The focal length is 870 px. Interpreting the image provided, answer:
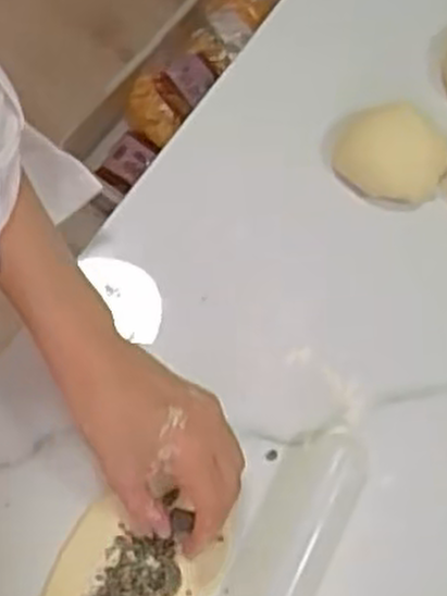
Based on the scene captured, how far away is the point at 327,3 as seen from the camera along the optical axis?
622 mm

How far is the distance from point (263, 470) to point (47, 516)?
0.139 metres

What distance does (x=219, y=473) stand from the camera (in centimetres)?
46.6

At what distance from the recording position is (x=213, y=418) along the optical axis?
18.75 inches

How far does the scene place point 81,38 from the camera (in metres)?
1.632

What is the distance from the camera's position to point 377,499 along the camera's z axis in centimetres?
55.9

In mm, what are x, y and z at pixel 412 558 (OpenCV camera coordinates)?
(123, 170, 561)

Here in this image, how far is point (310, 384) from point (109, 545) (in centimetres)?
16.4

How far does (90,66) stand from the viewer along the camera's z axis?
1644 millimetres

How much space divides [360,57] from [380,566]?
1.149 ft

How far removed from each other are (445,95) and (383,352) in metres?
0.192

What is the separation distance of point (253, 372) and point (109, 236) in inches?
5.17

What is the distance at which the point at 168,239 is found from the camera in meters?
0.577

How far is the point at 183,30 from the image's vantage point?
146.5cm

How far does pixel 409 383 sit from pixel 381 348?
0.029 metres

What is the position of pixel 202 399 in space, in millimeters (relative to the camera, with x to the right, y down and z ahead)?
(-11, 56, 475)

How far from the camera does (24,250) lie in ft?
1.423

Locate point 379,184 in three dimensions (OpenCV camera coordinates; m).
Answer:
(0.105, -0.076, 0.596)
